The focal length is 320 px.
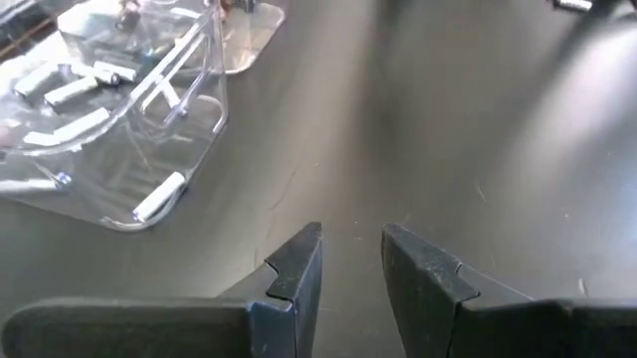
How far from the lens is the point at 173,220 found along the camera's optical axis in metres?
0.244

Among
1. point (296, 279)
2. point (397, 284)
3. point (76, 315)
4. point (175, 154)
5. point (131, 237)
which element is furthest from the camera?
point (175, 154)

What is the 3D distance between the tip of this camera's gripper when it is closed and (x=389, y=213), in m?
0.159

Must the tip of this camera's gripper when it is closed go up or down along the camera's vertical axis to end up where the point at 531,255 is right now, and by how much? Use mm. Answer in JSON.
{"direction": "down", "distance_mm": 38}

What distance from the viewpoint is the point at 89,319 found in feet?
0.113

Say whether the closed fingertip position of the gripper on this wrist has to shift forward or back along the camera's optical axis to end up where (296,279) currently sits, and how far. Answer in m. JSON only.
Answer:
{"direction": "back", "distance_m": 0.044}

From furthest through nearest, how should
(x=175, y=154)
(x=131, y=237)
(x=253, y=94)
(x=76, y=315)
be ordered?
1. (x=253, y=94)
2. (x=175, y=154)
3. (x=131, y=237)
4. (x=76, y=315)

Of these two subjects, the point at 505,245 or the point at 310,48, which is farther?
the point at 310,48

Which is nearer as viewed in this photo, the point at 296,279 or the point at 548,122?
the point at 296,279

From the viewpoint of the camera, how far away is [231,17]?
0.398m

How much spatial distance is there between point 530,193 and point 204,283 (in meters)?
0.280

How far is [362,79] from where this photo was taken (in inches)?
13.88

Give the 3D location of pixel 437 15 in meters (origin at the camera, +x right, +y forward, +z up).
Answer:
(0.160, 0.440, 0.230)

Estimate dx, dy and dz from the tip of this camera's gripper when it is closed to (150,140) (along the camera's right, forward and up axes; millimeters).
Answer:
(-112, 82, 44)

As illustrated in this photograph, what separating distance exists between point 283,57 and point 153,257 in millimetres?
249

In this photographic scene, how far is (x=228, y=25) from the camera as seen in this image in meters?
0.389

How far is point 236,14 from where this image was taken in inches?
15.88

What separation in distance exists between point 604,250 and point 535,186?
69 mm

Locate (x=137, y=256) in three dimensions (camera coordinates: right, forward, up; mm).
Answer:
(-130, 227, -52)

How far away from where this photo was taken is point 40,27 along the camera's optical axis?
0.354m

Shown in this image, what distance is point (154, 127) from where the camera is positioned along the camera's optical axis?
192mm

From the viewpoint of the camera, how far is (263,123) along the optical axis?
305 mm

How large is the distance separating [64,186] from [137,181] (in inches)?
1.99

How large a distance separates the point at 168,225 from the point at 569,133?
39.0 centimetres

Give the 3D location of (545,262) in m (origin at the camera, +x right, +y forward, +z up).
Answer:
(0.174, 0.248, -0.062)

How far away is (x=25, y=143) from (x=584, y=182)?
49.7cm
